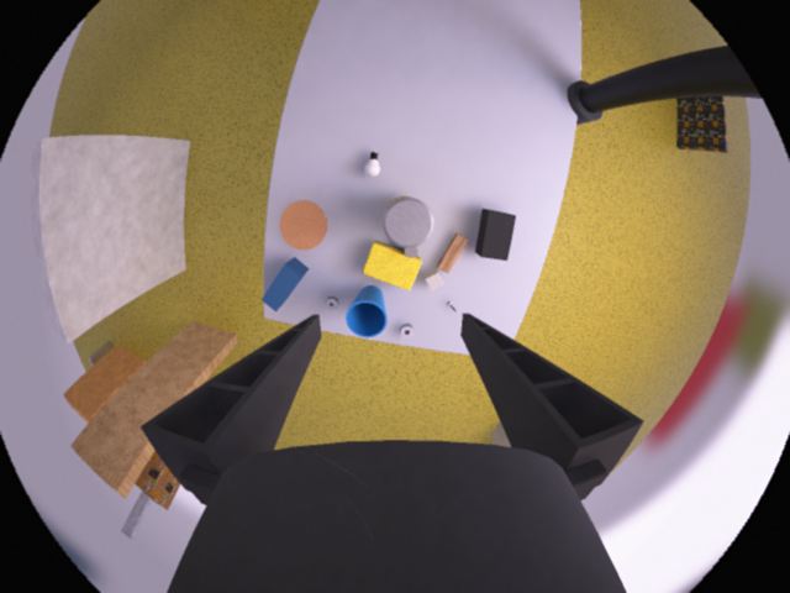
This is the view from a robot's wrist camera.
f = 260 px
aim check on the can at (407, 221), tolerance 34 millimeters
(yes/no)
no
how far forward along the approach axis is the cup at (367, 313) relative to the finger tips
The remaining forward travel before the fingers are even with the cup at (367, 313) is 296 millimeters.
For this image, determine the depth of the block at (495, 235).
The distance from the camera to the block at (495, 235) comes out to 406 millimeters.
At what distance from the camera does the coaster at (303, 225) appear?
The coaster at (303, 225) lies at roughly 431 millimeters from the camera.
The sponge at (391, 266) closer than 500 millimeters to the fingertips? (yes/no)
yes
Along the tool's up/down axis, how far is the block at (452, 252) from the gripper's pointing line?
On the wrist cam picture, the block at (452, 252) is away from where the fingers aim, vertically, by 9 millimeters up.
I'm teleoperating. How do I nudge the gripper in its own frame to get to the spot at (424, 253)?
The end effector reaches the spot at (424, 253) with its fingertips after moving 60 millimeters right, 4 millimeters up and 309 millimeters forward.
